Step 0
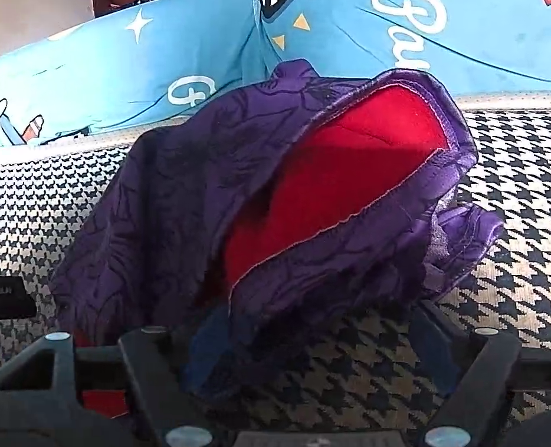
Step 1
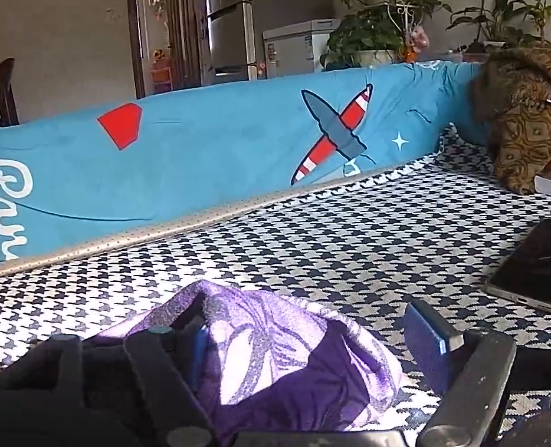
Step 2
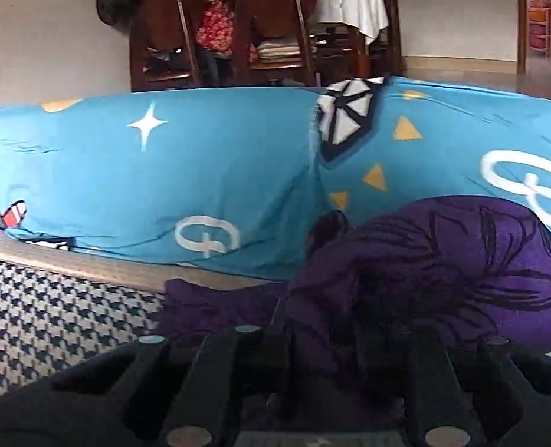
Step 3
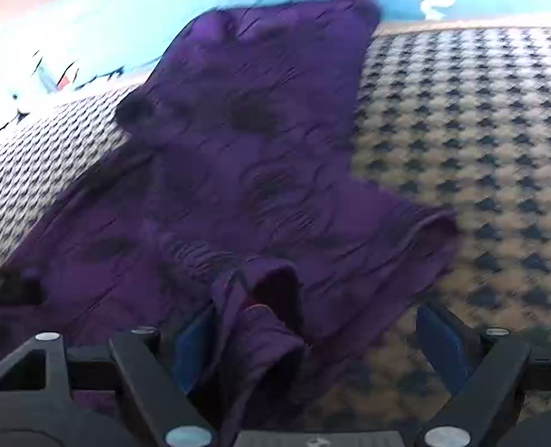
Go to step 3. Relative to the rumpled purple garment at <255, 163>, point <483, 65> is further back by 0.052 m.
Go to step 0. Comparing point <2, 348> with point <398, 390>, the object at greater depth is point <2, 348>.
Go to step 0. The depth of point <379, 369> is 0.238 m.
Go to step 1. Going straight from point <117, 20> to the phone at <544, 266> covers 4.351 m.
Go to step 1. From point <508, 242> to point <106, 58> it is 4.207 m.
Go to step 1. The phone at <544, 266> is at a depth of 0.343 m.
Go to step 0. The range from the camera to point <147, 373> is 0.078 m.
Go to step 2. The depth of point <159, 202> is 0.433 m.
